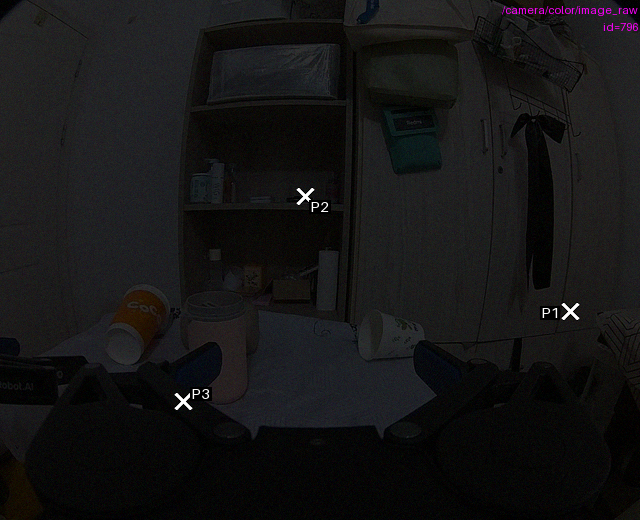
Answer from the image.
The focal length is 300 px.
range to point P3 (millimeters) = 64
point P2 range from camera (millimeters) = 1054
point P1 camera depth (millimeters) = 792
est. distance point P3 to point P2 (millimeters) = 1041
